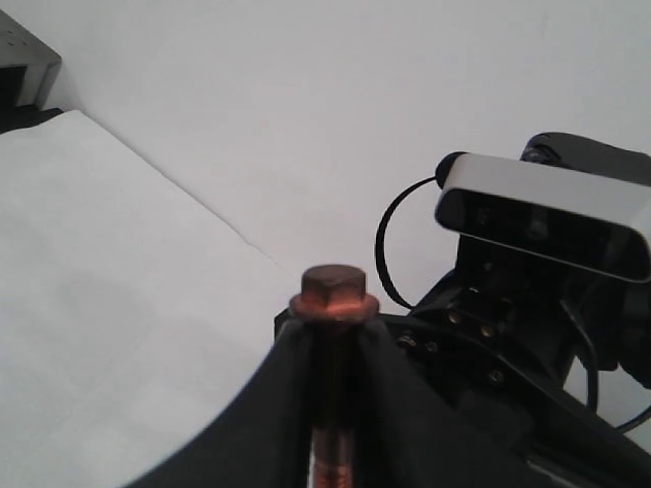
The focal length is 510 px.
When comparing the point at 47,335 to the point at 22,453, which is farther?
the point at 47,335

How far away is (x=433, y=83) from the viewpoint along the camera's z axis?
57.3 cm

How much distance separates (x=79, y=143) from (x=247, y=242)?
0.830 ft

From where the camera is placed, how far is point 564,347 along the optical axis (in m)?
0.191

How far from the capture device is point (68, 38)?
2.187 feet

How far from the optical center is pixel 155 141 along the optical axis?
0.696 metres

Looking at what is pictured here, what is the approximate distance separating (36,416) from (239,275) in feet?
0.997

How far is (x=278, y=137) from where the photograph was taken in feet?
2.122

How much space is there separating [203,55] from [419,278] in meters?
0.398

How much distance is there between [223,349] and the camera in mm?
568

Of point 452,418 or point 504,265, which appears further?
point 504,265

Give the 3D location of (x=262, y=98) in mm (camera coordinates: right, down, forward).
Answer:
(-79, -183, 632)

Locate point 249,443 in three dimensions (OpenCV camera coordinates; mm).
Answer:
(-10, 27, 71)

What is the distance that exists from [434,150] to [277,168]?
7.98 inches

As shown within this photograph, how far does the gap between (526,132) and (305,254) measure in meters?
0.321

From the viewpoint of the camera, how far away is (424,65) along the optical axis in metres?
0.568

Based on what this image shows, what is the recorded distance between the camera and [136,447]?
0.439m

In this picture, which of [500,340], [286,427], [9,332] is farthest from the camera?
[9,332]

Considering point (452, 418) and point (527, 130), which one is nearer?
point (452, 418)

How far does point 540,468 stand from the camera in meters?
0.164

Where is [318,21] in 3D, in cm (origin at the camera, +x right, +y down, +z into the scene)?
(-0.8, -25.7, 57.7)

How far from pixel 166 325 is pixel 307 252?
0.227m

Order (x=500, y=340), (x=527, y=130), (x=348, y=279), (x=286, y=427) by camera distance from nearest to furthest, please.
(x=286, y=427)
(x=348, y=279)
(x=500, y=340)
(x=527, y=130)
